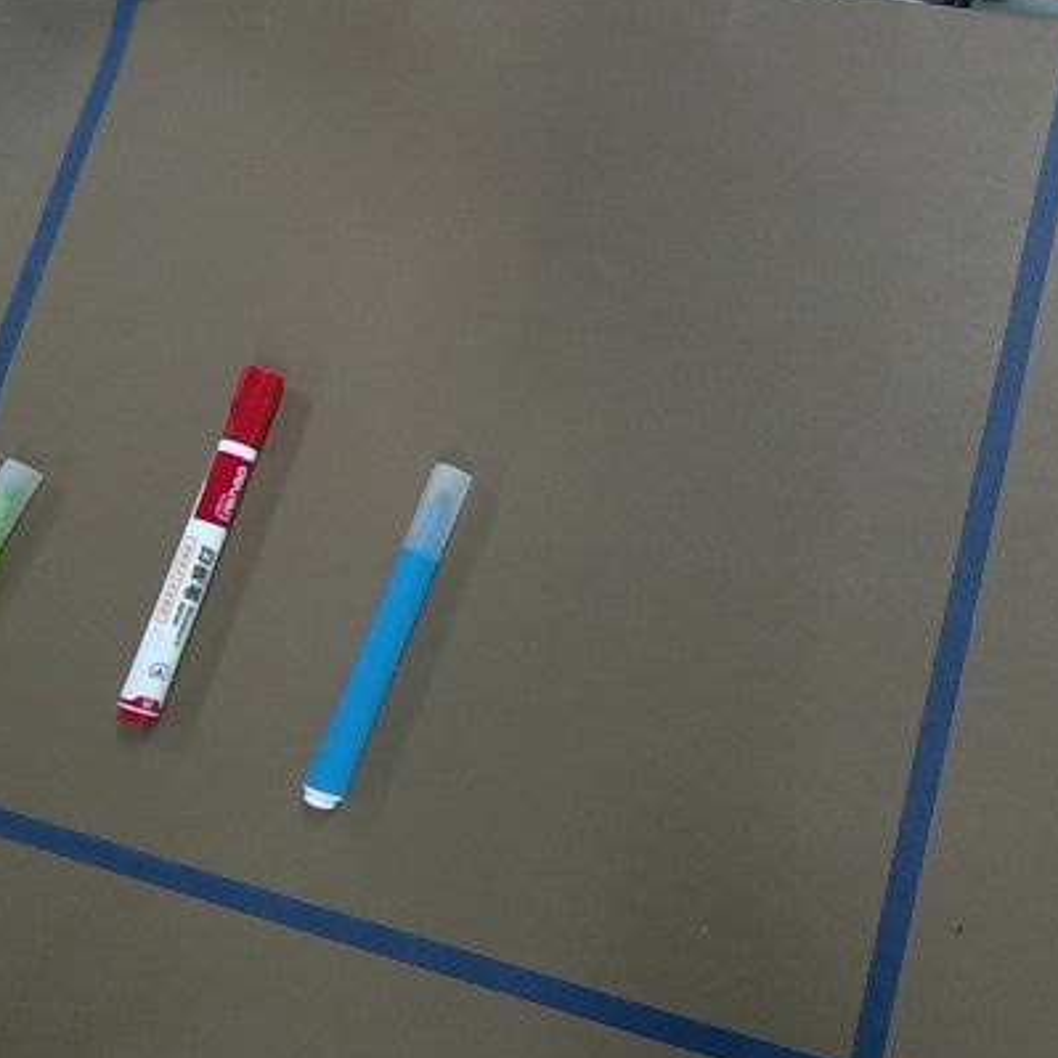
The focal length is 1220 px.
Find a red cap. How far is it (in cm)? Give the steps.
Location: (255, 401)
Endpoints: (241, 441), (267, 371)
Apparent size = sqrt((267 - 241)^2 + (441 - 371)^2) = 75 px
True size: about 2.9 cm
Distance = focal length * true size / apparent size = 1220 * 2.9 / 75 = 47.2 cm
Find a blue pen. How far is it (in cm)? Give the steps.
Location: (332, 770)
Endpoints: (316, 808), (457, 467)
Apparent size = sqrt((457 - 316)^2 + (808 - 467)^2) = 369 px
True size: about 13.4 cm
Distance = focal length * true size / apparent size = 1220 * 13.4 / 369 = 44.3 cm
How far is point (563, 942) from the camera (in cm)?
42.6
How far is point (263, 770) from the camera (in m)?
0.456
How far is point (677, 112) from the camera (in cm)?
49.6
